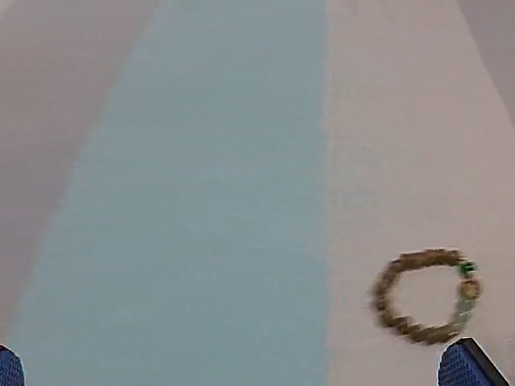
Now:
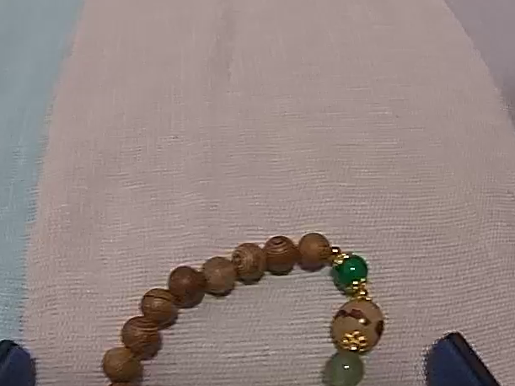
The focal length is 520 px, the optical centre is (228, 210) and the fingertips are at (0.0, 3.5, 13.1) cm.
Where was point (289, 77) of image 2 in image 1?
[437, 172]
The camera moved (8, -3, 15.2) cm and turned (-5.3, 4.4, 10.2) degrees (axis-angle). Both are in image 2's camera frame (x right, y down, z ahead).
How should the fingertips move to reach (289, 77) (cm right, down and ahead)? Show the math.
Same point in image 1: (437, 172)
Lens distortion: too large to triangulate
Estimated depth ≈ 15.8 cm
Right of the camera ≈ 1.9 cm
Down from the camera ≈ -4.2 cm
From the fingertips = (right, down, depth) − fingertips = (1.9, -4.2, 15.8) − (0.0, 3.5, 13.1) = (1.9, -7.7, 2.7) cm
Between the fingers? no
